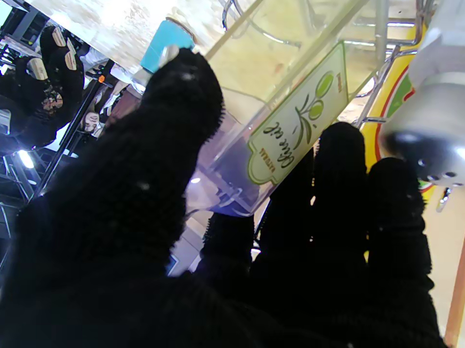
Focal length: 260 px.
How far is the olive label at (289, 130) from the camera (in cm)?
10.8
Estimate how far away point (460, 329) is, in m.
0.277
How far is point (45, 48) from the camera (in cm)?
18.4
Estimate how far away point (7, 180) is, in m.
3.856
